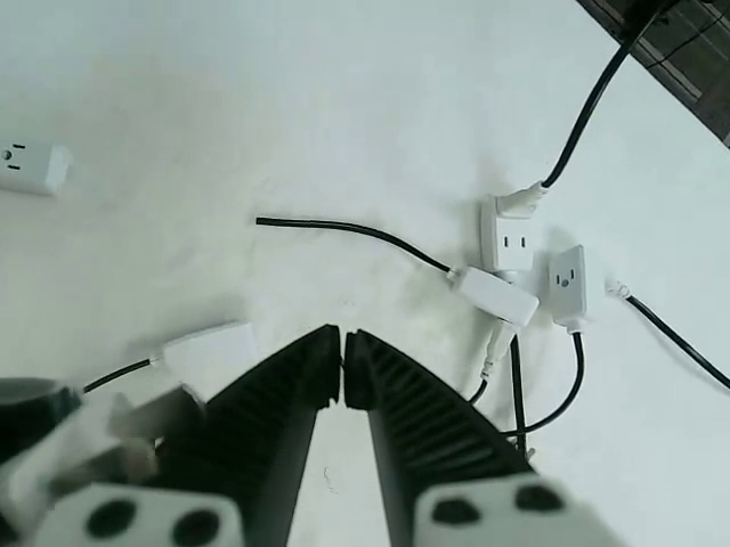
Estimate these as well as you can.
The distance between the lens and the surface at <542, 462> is 339 millimetres.
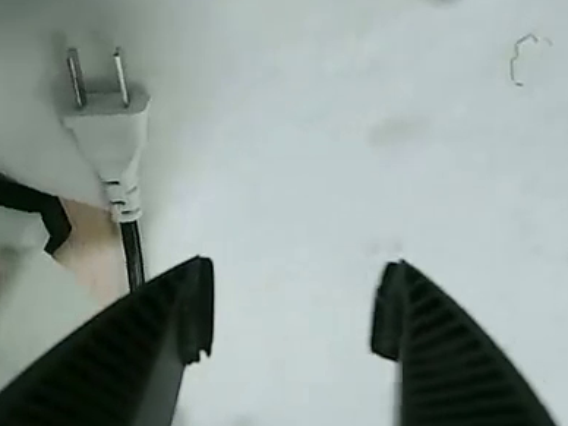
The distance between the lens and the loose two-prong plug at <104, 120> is 185 millimetres.
